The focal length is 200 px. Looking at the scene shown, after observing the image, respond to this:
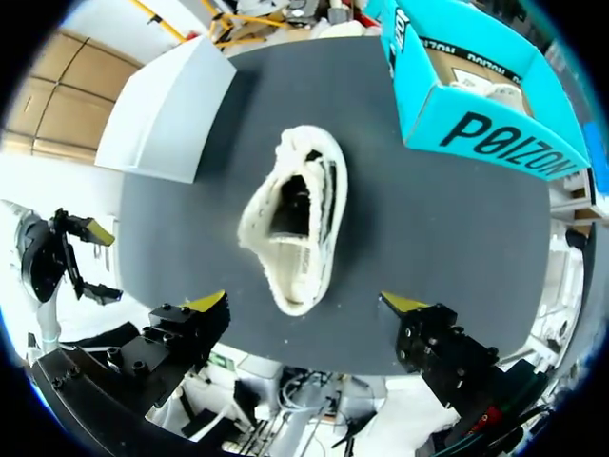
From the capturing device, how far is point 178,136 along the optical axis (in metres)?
0.290

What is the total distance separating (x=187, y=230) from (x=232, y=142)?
0.199m

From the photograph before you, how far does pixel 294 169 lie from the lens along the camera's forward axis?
22.6 centimetres

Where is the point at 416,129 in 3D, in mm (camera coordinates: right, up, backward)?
(143, 123, -207)

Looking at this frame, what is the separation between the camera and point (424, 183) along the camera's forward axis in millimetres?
258

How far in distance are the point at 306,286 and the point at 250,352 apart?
0.670 feet

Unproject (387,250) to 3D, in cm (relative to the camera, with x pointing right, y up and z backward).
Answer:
(12.0, -3.6, -27.2)

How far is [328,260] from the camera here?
0.258 metres

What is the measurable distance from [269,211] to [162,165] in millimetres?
227

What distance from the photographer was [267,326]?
0.316m

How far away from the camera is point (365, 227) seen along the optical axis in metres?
0.281

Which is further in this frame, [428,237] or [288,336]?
[288,336]

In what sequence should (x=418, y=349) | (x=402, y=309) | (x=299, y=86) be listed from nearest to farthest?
(x=418, y=349) < (x=402, y=309) < (x=299, y=86)

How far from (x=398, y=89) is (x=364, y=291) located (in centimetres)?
32.4

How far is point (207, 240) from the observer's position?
0.351 meters

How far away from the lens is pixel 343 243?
289mm

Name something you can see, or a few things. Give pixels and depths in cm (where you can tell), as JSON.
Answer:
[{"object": "shoe", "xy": [294, 223], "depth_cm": 23.6}, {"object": "shoebox", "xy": [475, 128]}]

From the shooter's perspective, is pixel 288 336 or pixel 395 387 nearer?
pixel 288 336
